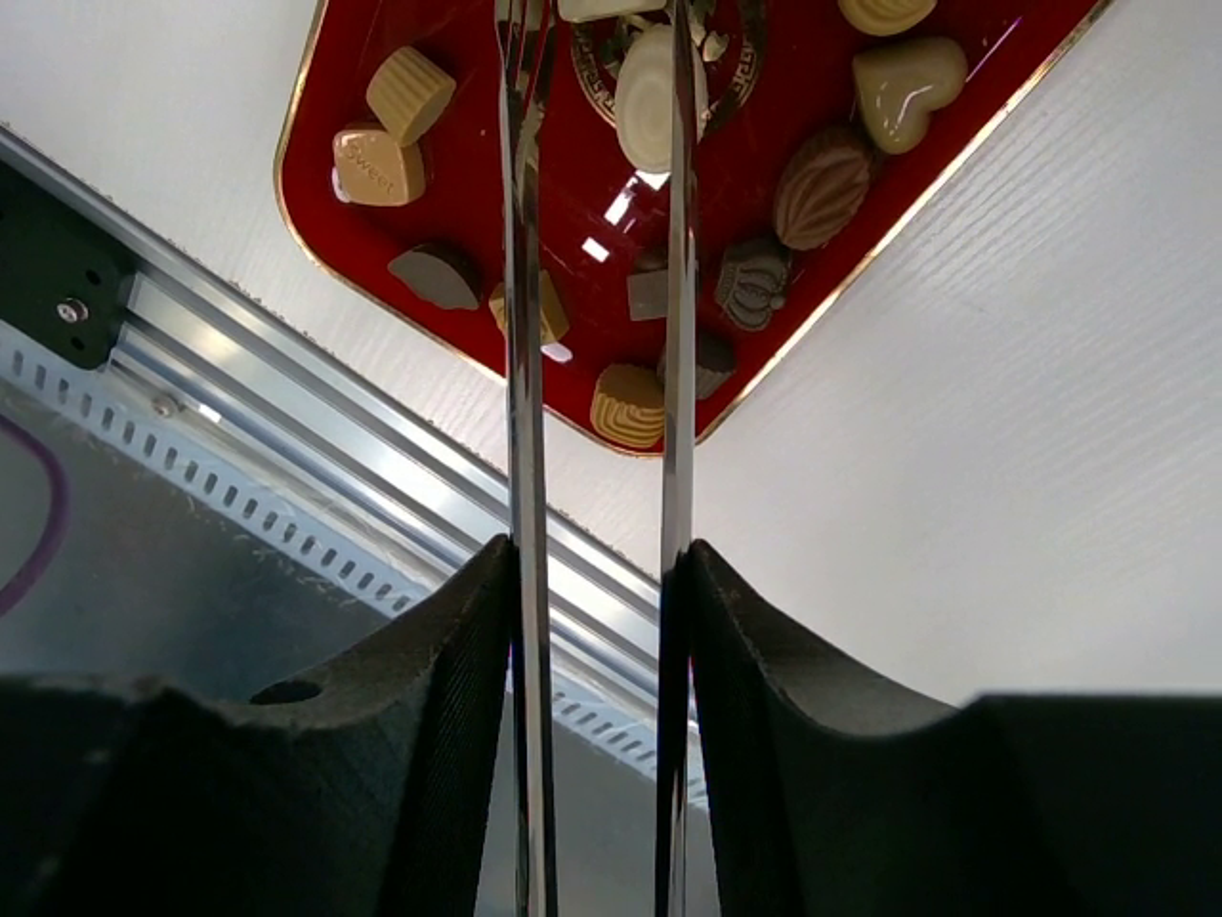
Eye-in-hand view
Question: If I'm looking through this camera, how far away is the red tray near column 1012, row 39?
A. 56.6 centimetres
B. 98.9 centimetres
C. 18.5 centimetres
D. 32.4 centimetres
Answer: C

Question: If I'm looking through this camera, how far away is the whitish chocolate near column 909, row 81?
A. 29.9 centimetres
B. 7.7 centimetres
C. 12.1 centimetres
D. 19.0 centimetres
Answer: D

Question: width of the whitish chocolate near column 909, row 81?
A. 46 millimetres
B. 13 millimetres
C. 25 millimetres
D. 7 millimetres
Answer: C

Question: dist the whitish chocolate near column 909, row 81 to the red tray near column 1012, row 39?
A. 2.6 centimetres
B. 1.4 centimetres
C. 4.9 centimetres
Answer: A

